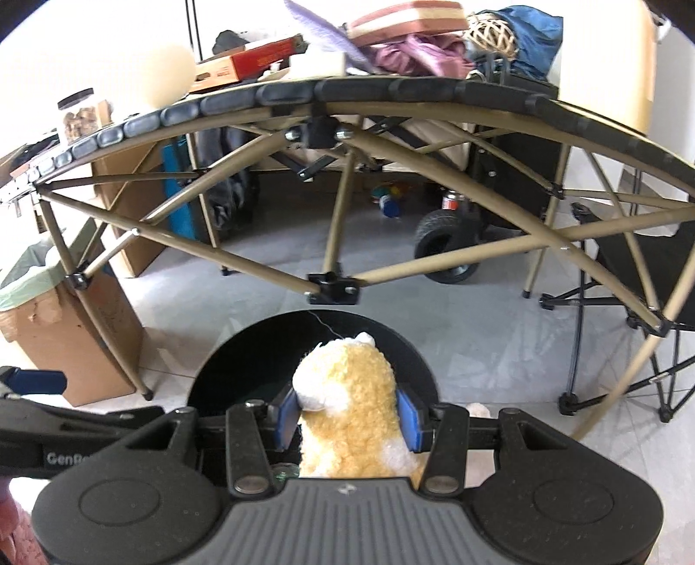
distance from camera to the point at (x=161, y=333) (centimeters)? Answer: about 71.2 cm
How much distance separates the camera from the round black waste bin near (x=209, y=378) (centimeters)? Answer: about 28.7 cm
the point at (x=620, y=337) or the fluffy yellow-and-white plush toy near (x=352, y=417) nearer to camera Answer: the fluffy yellow-and-white plush toy near (x=352, y=417)
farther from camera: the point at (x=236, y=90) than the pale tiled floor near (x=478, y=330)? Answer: no
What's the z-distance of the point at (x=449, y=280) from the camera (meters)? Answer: about 0.788 m
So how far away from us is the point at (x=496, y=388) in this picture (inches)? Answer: about 22.5 in
